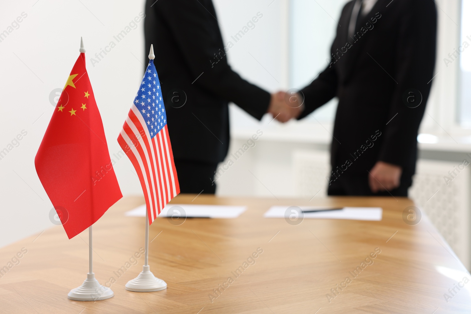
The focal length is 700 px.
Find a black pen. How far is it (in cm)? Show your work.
Position in the image: (322, 210)
Edges: (302, 212), (343, 208)
Apparent size = √((343 - 302)² + (212 - 208)²) = 41 px
Physical size ≈ 8.8 cm
Depth = focal length · physical size / apparent size = 700 · 8.8 / 41 = 150.2 cm
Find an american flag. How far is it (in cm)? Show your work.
Position in the image: (150, 144)
Edges: (149, 62), (153, 221)
Apparent size = √((153 - 149)² + (221 - 62)²) = 159 px
Physical size ≈ 22.2 cm
Depth = focal length · physical size / apparent size = 700 · 22.2 / 159 = 97.7 cm
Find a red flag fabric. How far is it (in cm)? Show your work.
Position in the image: (76, 156)
Edges: (79, 232), (81, 53)
Apparent size = √((81 - 79)² + (232 - 53)²) = 179 px
Physical size ≈ 24.1 cm
Depth = focal length · physical size / apparent size = 700 · 24.1 / 179 = 94.2 cm
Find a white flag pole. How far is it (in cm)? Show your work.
Position in the image: (91, 282)
Edges: (82, 39), (91, 299)
Apparent size = √((91 - 82)² + (299 - 39)²) = 260 px
Physical size ≈ 35.5 cm
Depth = focal length · physical size / apparent size = 700 · 35.5 / 260 = 95.6 cm
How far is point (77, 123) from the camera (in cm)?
93.3
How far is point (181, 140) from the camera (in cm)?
173.6
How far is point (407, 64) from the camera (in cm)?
178.8
